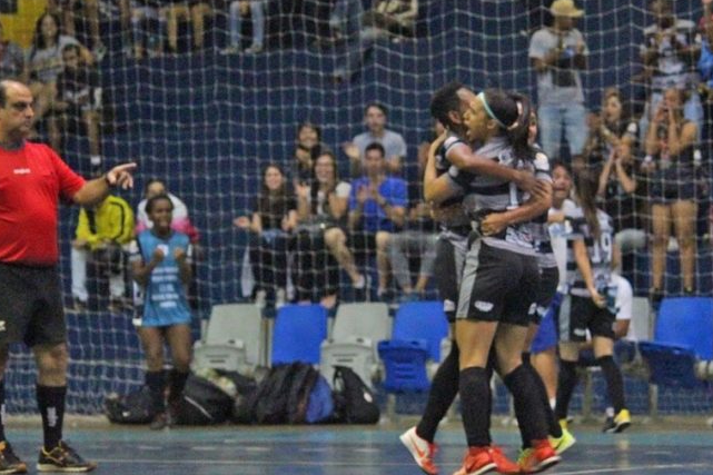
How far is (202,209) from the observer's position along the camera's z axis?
2208cm

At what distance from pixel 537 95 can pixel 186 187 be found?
13.5ft

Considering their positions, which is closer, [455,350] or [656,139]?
[455,350]

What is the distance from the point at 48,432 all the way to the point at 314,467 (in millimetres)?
1414

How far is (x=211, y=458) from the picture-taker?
12215 mm

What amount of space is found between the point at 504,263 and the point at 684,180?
30.6ft

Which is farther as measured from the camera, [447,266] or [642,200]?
[642,200]

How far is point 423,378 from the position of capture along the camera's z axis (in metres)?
17.7

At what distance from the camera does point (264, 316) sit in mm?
19339

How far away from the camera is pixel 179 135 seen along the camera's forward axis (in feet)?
74.0

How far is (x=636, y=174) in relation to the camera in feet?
61.5

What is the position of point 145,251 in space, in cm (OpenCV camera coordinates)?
(-169, 12, 1712)

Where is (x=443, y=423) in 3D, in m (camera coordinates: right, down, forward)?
(0.69, 1.48, 16.98)

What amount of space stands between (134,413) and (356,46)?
600 centimetres

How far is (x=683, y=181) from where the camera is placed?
18.7 m

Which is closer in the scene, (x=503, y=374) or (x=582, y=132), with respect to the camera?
(x=503, y=374)

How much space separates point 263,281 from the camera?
20.1 meters

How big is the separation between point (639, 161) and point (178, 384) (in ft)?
15.5

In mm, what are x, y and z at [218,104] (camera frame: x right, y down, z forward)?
(-1466, -1418, 22738)

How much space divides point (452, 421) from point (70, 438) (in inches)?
152

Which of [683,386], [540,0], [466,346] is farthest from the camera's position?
[540,0]

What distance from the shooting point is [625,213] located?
18714 mm

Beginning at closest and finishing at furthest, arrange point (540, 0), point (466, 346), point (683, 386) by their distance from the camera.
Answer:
point (466, 346), point (683, 386), point (540, 0)
